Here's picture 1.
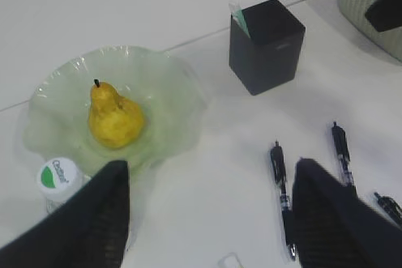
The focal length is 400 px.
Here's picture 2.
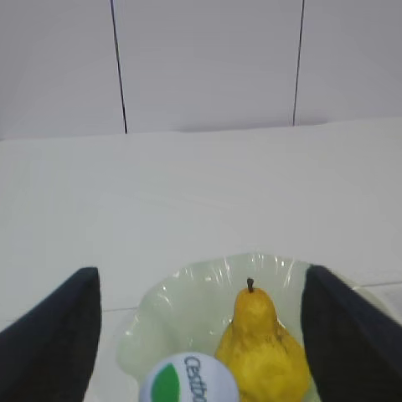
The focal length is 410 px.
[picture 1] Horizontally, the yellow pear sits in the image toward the left.
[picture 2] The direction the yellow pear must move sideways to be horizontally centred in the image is left.
